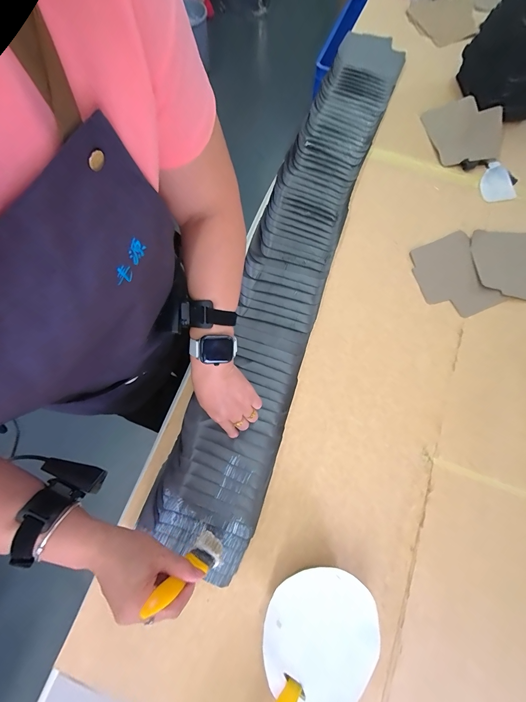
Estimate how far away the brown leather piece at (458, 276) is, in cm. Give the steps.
Opposite edges: (436, 240), (473, 315)
Physical span ≈ 16.8 cm
Apparent span = √((473 − 436)² + (315 − 240)²) = 84 px
Focal length ≈ 280 px
Distance = focal length × physical span ÷ apparent span = 280 × 16.8 ÷ 84 = 56.0 cm
